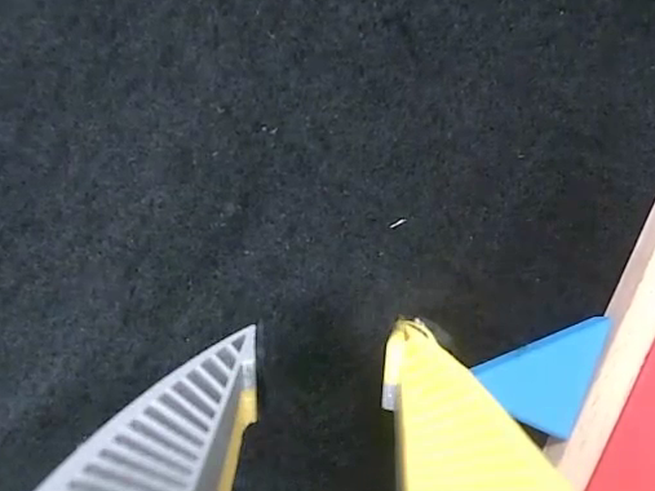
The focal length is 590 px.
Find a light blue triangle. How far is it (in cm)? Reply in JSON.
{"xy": [548, 372], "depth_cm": 15.0}
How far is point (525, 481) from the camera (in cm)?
8.8
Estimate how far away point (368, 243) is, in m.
0.15
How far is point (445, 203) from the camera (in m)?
0.15
